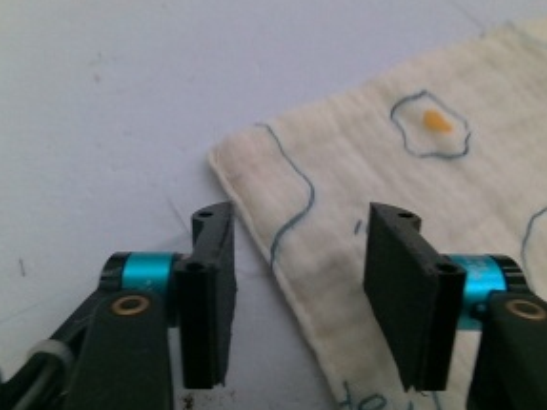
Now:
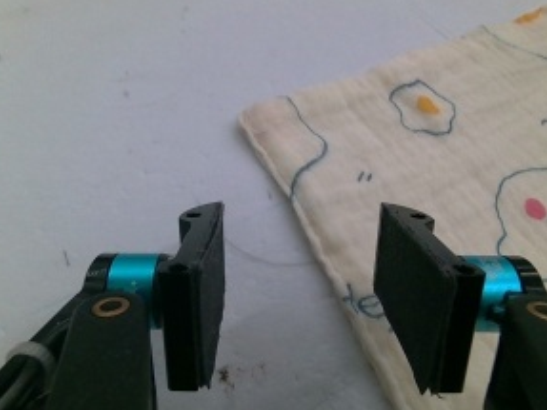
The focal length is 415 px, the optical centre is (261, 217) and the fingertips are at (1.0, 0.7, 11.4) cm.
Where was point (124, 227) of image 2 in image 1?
[89, 232]
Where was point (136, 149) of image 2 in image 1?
[105, 143]
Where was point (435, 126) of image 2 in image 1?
[447, 148]
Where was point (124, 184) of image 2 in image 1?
[90, 182]
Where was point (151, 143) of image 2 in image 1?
[122, 137]
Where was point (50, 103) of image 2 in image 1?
[14, 91]
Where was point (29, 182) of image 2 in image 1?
out of view
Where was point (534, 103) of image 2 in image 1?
out of view
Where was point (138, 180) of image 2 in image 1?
[105, 178]
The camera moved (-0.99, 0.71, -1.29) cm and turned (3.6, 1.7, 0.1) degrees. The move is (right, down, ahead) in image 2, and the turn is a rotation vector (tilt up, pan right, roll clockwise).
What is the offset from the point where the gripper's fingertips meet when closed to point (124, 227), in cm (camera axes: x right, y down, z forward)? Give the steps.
In image 1: (89, 232)
Lens distortion: small
Corrected for the turn = (89, 232) rotated by (-3.6, -1.7, -0.1) degrees = (74, 259)
Disparity in x = 74 - 124 = -50 px
Pixels from centre = 74 - 261 = -187 px
Depth = (focal length * move right - pixels from centre * move ahead) / disparity = (415 * (-0.99) - (-187) * (-1.29)) / (-50) = (-410.85 - 241.23) / (-50) = -652.08 / (-50) = 13.0 cm
Right of the camera = (x - centre x) * depth / focal length = (124 - 261) * 13.0 / 415 = -4.3 cm
Down from the camera = (y - centre y) * depth / focal length = (227 - 217) * 13.0 / 415 = 0.3 cm
Offset = (right, down, depth) - fingertips = (-4.3, 0.3, 13.0) - (1.0, 0.7, 11.4) = (-5.3, -0.4, 1.6) cm
Would closing now pinch that exact spot? no
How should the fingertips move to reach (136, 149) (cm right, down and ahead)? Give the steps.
In image 1: (105, 143)
Lens distortion: small
Corrected for the turn = (105, 143) rotated by (-3.6, -1.7, -0.1) degrees = (92, 169)
Disparity in x = 92 - 136 = -44 px
Pixels from centre = 92 - 261 = -169 px
Depth = (focal length * move right - pixels from centre * move ahead) / disparity = (415 * (-0.99) - (-169) * (-1.29)) / (-44) = (-410.85 - 218.01) / (-44) = -628.86 / (-44) = 14.3 cm
Right of the camera = (x - centre x) * depth / focal length = (136 - 261) * 14.3 / 415 = -4.3 cm
Down from the camera = (y - centre y) * depth / focal length = (149 - 217) * 14.3 / 415 = -2.3 cm
Offset = (right, down, depth) - fingertips = (-4.3, -2.3, 14.3) - (1.0, 0.7, 11.4) = (-5.3, -3.0, 2.9) cm
Would closing now pinch that exact spot? no
